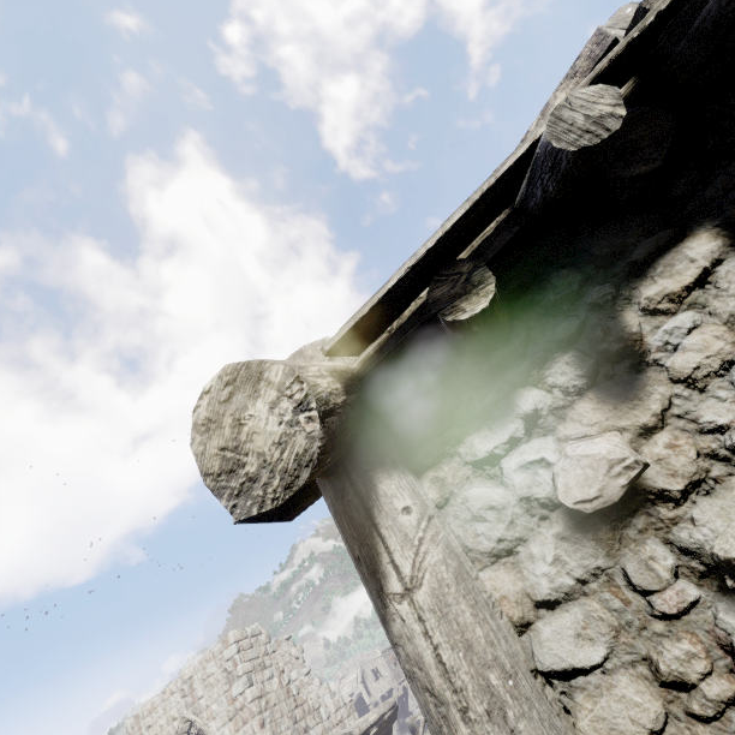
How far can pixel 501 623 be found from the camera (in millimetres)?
1403

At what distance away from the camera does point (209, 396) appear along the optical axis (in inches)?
58.2

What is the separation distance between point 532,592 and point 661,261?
1.47 meters

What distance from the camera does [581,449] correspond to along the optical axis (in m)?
1.46

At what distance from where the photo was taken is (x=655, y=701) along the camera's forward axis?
3.84 feet

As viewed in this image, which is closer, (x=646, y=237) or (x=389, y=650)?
(x=646, y=237)

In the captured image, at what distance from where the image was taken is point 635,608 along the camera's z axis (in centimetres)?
128

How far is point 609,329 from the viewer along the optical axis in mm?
1658

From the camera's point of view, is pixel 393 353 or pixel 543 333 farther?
pixel 393 353

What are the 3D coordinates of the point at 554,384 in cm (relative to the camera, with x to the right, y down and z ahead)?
(82, 8, 169)

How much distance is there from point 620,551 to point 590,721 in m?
0.53

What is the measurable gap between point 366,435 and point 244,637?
17818mm

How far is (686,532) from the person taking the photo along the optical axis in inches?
50.9

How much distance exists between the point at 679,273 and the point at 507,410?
89 cm

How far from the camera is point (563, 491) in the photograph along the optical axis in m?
1.42

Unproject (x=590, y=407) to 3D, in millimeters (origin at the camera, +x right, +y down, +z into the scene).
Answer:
(924, 168, 1585)

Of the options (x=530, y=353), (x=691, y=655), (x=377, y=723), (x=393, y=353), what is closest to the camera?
(x=691, y=655)

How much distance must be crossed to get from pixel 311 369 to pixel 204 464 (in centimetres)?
54

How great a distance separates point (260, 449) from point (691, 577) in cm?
151

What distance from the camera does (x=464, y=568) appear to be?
5.02ft

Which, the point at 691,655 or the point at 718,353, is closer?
the point at 691,655

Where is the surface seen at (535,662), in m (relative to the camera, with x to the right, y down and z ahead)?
(0.60, 1.05, 1.36)

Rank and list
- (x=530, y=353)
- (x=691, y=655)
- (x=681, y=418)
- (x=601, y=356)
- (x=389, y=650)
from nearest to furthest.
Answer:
(x=691, y=655)
(x=681, y=418)
(x=601, y=356)
(x=530, y=353)
(x=389, y=650)
